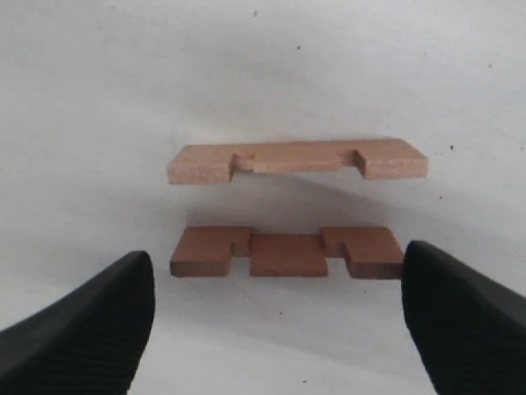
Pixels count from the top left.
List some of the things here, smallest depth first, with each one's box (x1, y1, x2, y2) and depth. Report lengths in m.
brown notched block: [168, 139, 428, 184]; 0.118 m
brown notched block: [321, 227, 404, 279]; 0.132 m
brown notched block: [170, 227, 252, 277]; 0.133 m
brown notched block: [250, 235, 328, 276]; 0.138 m

